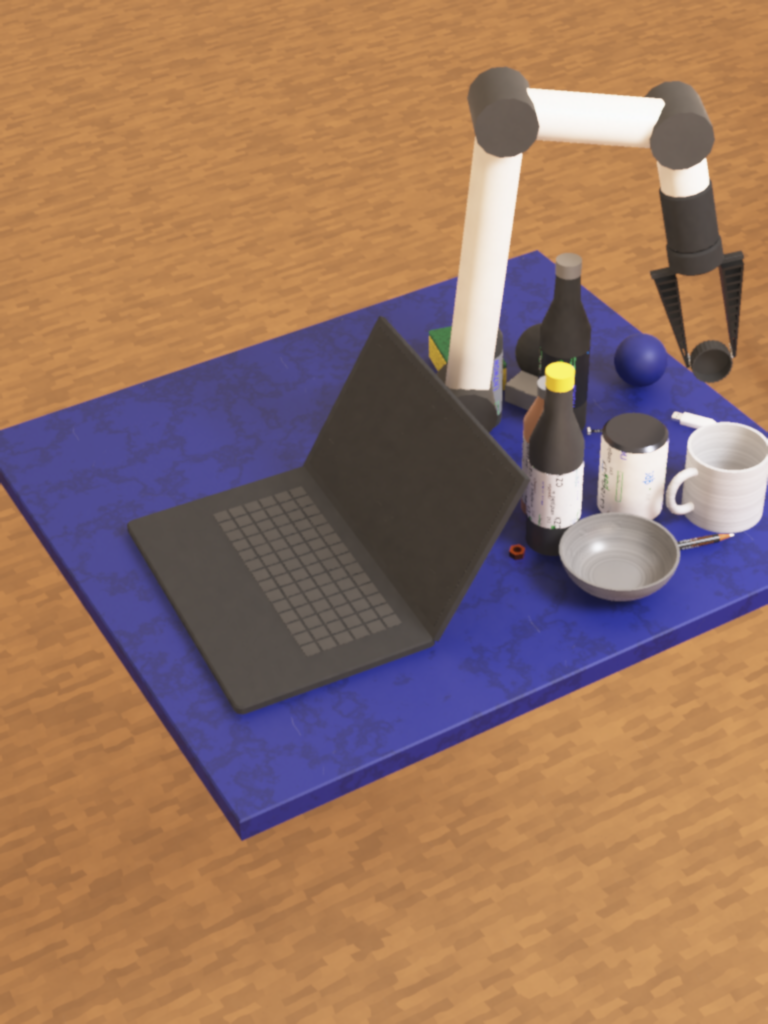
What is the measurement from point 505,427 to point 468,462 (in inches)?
12.56

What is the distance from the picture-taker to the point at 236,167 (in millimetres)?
4581

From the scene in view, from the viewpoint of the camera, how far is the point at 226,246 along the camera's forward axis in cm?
428.3

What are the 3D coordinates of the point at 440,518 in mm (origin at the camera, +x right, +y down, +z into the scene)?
(60, 7, 1912)

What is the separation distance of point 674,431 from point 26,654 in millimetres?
1474

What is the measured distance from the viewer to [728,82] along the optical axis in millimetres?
4883

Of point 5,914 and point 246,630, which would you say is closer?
point 246,630

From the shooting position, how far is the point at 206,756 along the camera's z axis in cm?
178.9

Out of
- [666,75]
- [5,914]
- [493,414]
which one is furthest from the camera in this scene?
[666,75]

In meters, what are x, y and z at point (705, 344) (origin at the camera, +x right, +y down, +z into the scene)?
(0.364, -0.189, 2.035)

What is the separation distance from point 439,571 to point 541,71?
333.8 centimetres

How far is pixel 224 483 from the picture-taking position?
212.6cm

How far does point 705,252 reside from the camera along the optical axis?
193.3cm

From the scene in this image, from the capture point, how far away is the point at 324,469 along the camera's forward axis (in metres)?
2.093

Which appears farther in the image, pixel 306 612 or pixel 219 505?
pixel 219 505

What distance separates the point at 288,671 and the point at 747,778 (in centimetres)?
131.8

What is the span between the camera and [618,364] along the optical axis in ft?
7.315
